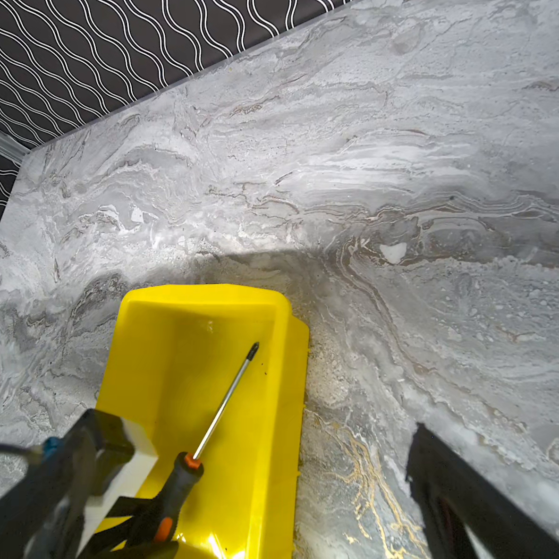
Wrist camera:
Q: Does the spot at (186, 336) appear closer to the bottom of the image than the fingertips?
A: No.
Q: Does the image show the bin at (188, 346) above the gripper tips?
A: Yes.
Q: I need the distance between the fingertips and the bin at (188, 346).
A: 26.1 centimetres.
